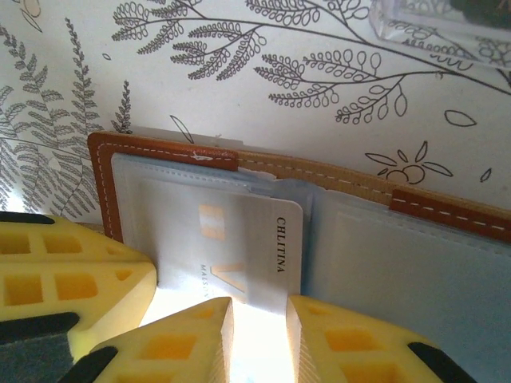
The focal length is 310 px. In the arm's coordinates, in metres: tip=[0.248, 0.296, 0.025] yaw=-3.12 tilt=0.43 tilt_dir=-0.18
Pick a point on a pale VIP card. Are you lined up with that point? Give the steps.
Pale VIP card: pixel (215, 242)
Going straight down, the gripper lands at: (264, 305)
Offset right in the image ≈ -0.016 m
Offset up in the image ≈ 0.018 m
Image right, in the arm's axes = (cos(yaw), sin(yaw)) = (cos(-3.12), sin(-3.12)) = (-1.000, -0.022)
Image up, in the arm's axes = (-sin(yaw), cos(yaw)) = (0.022, -1.000)
Move = offset right × image right + offset up × image up = -0.016 × (-1.000, -0.022) + 0.018 × (0.022, -1.000) = (0.016, -0.018) m
Target = tip + move = (0.248, 0.296) + (0.016, -0.018) = (0.264, 0.278) m
Distance to move = √(0.016² + (-0.018)²) = 0.024 m
Lined up (within 0.02 m)? 0.024 ≥ 0.02, so no
